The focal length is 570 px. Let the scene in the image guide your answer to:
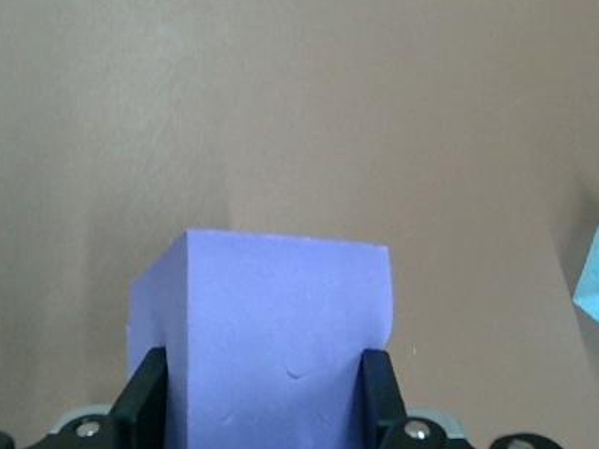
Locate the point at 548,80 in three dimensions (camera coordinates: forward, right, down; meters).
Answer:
(0.392, 0.175, -0.101)

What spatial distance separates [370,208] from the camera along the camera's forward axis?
30.3 centimetres

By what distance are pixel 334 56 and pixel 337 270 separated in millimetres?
208

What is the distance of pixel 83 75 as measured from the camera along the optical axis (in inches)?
10.64

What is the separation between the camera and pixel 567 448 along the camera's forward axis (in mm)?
296

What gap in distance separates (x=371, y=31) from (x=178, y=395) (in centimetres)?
27.5

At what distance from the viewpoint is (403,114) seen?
334 mm

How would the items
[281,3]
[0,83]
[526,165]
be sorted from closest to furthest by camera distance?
1. [0,83]
2. [281,3]
3. [526,165]

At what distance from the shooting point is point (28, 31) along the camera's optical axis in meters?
0.268

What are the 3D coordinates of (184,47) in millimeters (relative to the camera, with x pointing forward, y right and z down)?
(296, -61, -93)

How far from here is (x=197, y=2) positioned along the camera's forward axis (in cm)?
30.9

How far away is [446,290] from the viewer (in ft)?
0.991

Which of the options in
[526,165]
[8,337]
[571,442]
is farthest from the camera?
[526,165]

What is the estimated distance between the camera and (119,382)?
0.233m

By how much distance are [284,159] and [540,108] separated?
0.196m

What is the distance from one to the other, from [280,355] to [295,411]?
13 millimetres

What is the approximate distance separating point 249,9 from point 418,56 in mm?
111

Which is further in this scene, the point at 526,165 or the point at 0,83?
the point at 526,165

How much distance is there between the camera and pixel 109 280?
0.244 m

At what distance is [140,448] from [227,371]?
0.026 m

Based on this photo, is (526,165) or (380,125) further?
(526,165)

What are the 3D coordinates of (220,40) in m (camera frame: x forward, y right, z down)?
(0.305, -0.043, -0.101)

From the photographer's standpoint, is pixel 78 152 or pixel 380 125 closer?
pixel 78 152
